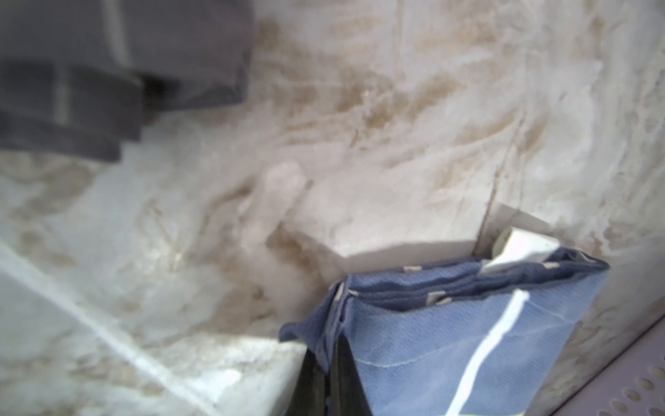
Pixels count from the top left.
Q: Quick one: depth of the surface at column 540, row 70? Tell me briefly.
A: About 79 mm from the camera.
Q: Camera-wise, the surface at column 157, row 302 or the surface at column 497, row 302, which is closer? Tell me briefly.
A: The surface at column 157, row 302 is closer.
Q: In terms of distance to the camera, which is greater: the surface at column 502, row 165 or the surface at column 276, row 200? Tell me briefly.
A: The surface at column 502, row 165 is further.
Q: Give me the range from the camera to the surface at column 496, row 124. Tell me briefly.
A: The surface at column 496, row 124 sits about 83 mm away.
